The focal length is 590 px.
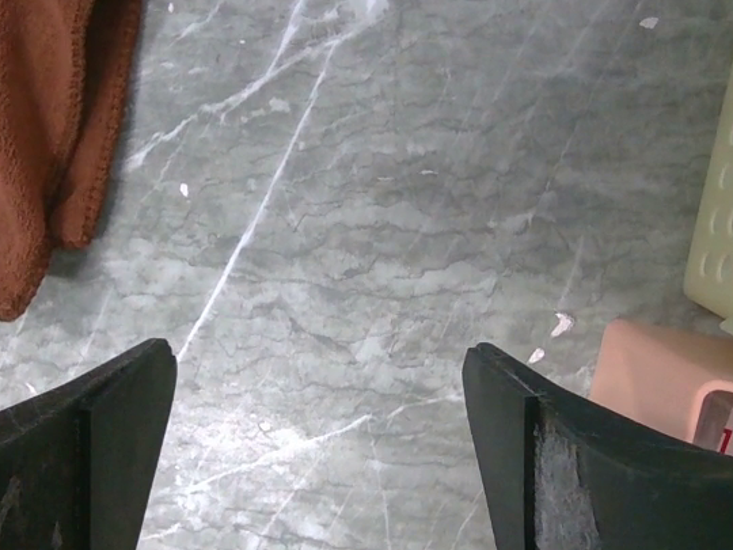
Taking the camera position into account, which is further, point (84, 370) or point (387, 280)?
point (84, 370)

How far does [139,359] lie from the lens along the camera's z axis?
12.3 cm

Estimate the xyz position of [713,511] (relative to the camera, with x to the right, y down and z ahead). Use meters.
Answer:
(0.030, 0.020, 0.051)

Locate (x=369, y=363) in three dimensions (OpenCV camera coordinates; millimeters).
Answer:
(1, 37, 246)

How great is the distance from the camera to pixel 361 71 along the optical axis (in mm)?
234

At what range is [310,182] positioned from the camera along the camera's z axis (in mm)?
241

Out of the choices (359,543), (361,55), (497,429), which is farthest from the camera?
(359,543)

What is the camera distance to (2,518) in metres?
0.072

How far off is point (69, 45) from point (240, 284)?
0.391 feet

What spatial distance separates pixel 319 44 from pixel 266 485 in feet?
0.618

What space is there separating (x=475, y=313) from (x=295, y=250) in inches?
3.07

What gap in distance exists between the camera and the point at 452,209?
23.4cm

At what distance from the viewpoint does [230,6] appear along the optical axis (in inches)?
9.38

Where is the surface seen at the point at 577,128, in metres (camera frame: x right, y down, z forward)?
(0.079, -0.055, 0.225)

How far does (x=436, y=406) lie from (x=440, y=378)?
0.012 m

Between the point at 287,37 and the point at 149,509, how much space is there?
219 mm

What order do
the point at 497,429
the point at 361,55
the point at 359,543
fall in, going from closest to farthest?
the point at 497,429
the point at 361,55
the point at 359,543

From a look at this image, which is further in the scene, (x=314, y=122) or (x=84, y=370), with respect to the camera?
(x=84, y=370)

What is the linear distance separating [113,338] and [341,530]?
133mm

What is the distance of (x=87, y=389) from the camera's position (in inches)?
4.09

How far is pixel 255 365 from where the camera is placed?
0.253 meters

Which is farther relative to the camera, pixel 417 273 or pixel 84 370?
pixel 84 370

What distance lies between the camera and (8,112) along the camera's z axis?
236 millimetres
